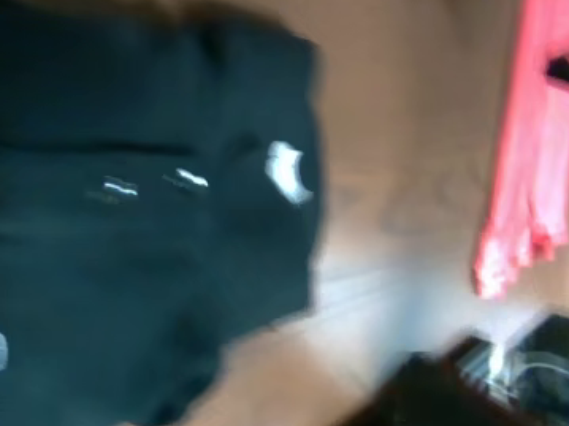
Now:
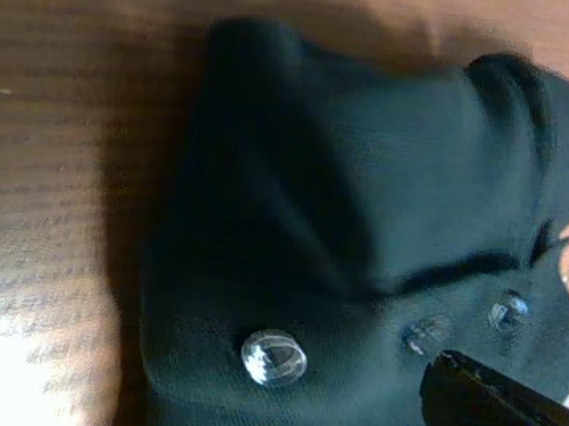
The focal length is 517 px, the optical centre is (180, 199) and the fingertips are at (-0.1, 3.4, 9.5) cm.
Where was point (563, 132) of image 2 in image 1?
[250, 65]
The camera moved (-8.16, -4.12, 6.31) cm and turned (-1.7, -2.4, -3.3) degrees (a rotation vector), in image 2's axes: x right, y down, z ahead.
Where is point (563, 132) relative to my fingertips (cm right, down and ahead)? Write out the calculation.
In image 1: (250, 65)
Lens distortion: small
Corrected for the turn = (250, 65) rotated by (1.7, 2.4, 3.3) degrees = (281, 52)
Shift in x = 281 - 563 = -282 px
Pixels from centre = 281 - 180 = 101 px
Depth = (focal length * move right - pixels from centre * move ahead) / shift = (517 * (-8.16) - 101 * 6.31) / (-282) = (-4218.72 - 637.31) / (-282) = -4856.03 / (-282) = 17.2 cm
Right of the camera ≈ 12.9 cm
Down from the camera ≈ -2.3 cm
From the fingertips = (right, down, depth) - fingertips = (12.9, -2.3, 17.2) - (-0.1, 3.4, 9.5) = (13.0, -5.7, 7.7) cm
If I closed now, would that point be between the fingertips? no
